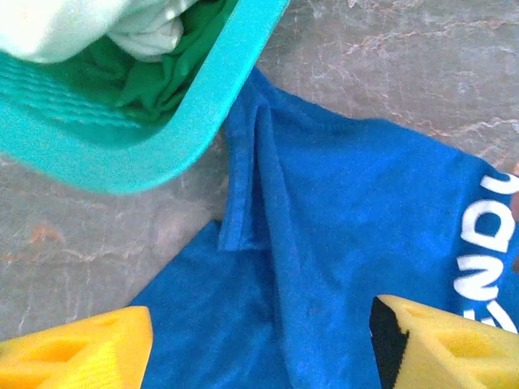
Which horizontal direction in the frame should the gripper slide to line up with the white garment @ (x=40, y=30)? left
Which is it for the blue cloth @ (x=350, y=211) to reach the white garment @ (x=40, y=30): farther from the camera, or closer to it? closer
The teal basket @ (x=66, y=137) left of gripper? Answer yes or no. yes
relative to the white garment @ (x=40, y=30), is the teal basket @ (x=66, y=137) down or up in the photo down
